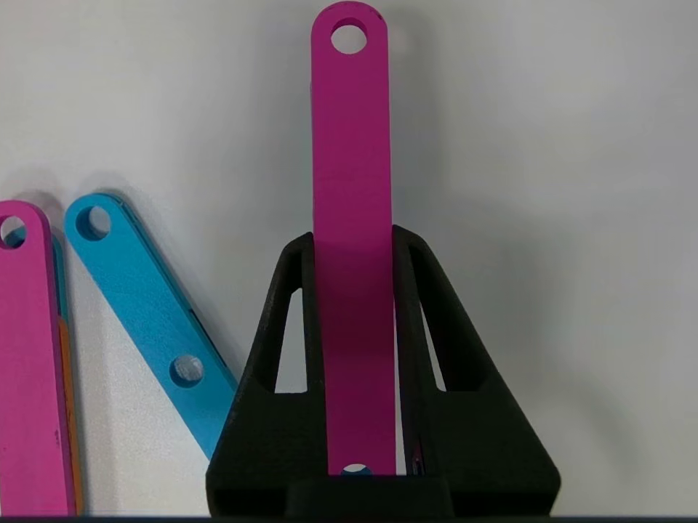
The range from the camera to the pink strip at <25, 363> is 0.128 m.
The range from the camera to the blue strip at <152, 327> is 0.134 m.
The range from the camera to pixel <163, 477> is 0.143 m.
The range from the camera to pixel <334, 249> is 0.124 m.
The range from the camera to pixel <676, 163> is 0.154 m.
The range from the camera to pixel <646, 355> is 0.155 m.
